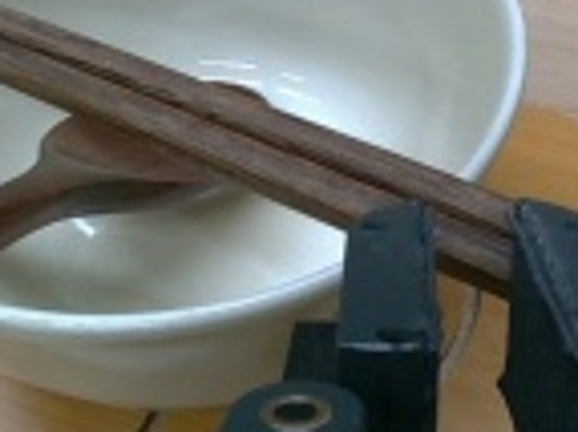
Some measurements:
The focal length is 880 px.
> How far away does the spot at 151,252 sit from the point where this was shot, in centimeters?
20.2
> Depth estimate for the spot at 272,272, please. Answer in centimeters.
19.6
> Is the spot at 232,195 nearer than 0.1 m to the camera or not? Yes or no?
no
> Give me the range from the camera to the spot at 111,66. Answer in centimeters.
13.5
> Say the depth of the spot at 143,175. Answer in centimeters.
14.8
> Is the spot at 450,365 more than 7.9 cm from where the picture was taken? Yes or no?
yes
